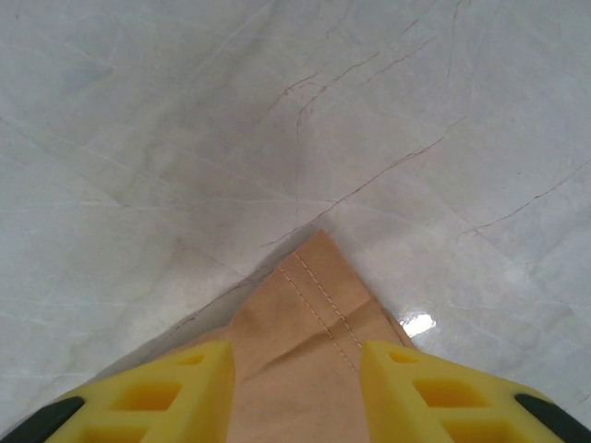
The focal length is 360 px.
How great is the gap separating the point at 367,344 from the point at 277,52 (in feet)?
0.27

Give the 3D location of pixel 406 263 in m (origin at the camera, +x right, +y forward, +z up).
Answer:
(0.038, 0.120, -0.014)

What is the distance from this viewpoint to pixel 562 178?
0.12 meters

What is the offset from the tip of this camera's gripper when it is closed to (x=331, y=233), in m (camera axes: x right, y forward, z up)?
(0.011, 0.023, 0.032)

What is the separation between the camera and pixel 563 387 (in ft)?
0.45

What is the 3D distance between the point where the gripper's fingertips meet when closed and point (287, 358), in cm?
3.0

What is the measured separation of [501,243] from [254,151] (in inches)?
3.47

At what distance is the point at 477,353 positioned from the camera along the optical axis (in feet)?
0.43

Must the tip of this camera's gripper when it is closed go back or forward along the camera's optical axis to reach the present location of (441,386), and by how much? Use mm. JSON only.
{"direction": "back", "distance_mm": 23}

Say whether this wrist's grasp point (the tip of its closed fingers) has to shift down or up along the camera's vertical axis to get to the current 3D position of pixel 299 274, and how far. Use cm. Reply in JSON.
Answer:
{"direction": "up", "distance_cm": 1.8}

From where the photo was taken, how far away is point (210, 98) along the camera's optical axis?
104mm

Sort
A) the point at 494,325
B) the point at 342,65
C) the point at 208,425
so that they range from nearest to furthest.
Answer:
the point at 208,425
the point at 342,65
the point at 494,325

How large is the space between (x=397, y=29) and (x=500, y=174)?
0.184 ft

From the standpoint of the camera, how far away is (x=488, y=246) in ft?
0.40

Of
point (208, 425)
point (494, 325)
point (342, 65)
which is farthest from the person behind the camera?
point (494, 325)

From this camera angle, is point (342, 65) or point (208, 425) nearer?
point (208, 425)

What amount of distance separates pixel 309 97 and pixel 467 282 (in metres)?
0.08

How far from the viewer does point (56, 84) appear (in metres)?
0.10

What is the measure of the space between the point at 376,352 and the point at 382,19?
90 millimetres

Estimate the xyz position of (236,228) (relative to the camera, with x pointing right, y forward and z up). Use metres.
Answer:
(-0.017, 0.113, -0.002)

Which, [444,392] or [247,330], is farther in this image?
[247,330]

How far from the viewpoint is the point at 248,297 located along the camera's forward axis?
11.8 cm

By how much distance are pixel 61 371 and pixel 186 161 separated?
0.08 meters

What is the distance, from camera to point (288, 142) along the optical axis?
108 millimetres

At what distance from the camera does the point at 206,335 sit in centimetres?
11.9

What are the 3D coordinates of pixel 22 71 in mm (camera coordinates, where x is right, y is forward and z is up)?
(-73, 98, 41)

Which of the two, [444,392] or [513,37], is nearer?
[444,392]
